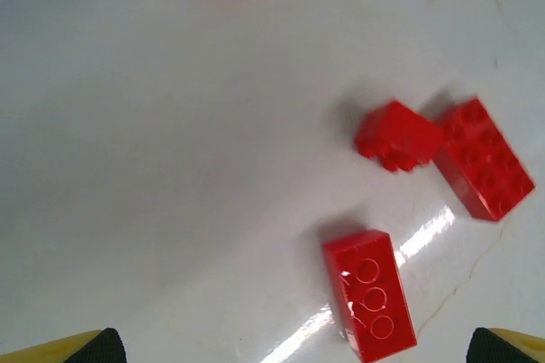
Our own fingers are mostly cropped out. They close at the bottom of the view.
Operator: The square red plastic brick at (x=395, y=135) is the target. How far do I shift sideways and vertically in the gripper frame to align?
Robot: Go 0.048 metres right and 0.034 metres up.
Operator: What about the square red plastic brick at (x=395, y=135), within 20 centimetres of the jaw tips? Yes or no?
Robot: Yes
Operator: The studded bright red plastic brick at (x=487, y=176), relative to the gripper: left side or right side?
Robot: Confirmed: right.
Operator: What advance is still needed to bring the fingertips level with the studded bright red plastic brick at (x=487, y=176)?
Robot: I'd say 0.112 metres.
